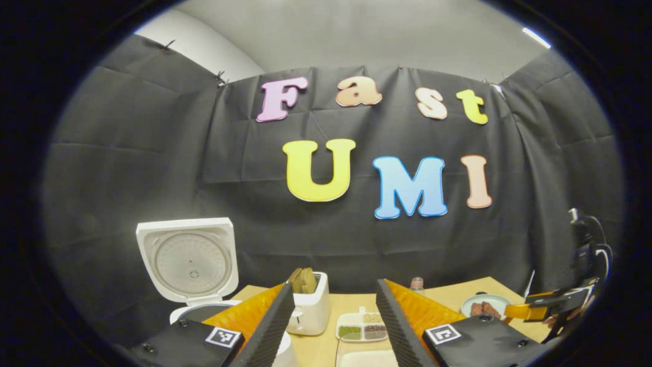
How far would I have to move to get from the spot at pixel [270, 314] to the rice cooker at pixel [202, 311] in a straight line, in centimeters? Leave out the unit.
49.0
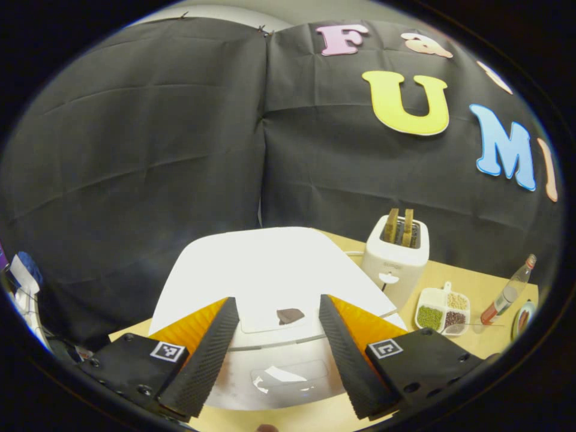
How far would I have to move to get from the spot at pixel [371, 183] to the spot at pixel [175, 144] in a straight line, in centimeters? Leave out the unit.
65.4
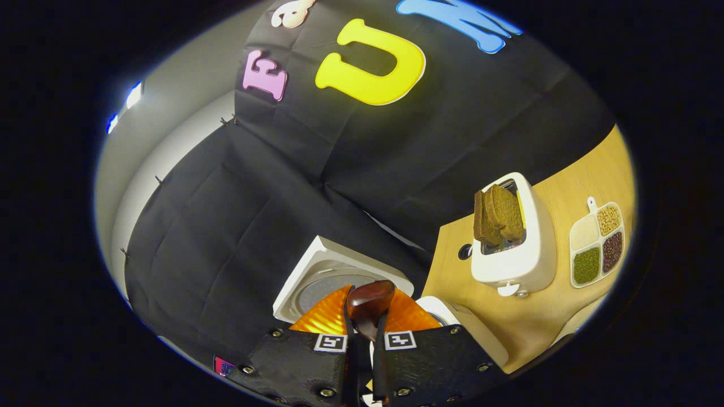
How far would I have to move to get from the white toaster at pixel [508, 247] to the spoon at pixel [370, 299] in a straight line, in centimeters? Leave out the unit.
25.1
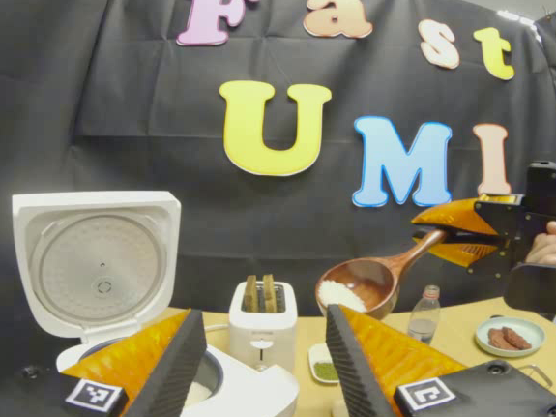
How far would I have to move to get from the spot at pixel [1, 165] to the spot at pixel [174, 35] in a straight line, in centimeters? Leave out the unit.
78.9
